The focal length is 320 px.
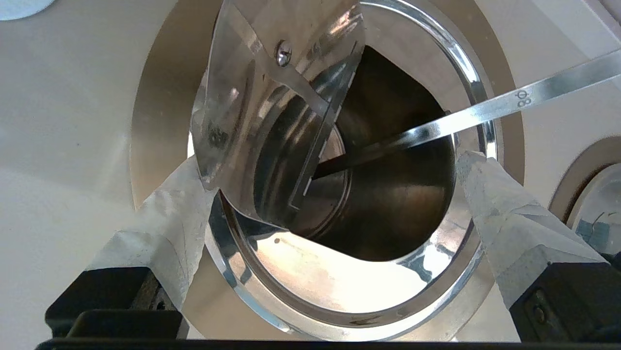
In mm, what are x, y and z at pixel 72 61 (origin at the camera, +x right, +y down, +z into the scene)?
(-116, -57, 151)

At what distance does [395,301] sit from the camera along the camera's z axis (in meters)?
0.23

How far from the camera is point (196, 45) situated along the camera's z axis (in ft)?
0.55

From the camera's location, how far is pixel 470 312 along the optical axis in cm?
26.3

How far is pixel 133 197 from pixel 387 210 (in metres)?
0.16

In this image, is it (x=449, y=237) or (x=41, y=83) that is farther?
(x=449, y=237)

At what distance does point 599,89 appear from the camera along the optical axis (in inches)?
13.14

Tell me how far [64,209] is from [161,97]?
7.1 cm

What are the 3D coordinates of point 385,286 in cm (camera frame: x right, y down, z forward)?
(5.3, 7.6, 22.4)

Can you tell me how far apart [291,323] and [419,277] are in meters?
0.10

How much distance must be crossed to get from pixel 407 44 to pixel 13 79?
23.0cm

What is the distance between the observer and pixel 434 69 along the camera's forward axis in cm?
24.1

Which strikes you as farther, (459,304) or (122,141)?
(459,304)

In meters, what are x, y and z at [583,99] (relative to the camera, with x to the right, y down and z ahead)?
(0.283, -0.083, 0.324)

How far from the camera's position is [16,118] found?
5.62 inches

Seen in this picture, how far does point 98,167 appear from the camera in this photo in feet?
0.51

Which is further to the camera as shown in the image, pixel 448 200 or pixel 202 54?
pixel 448 200

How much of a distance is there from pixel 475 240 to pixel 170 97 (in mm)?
253

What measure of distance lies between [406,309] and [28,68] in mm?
264

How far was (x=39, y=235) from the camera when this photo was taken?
144mm

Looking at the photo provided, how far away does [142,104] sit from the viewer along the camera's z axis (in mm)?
160
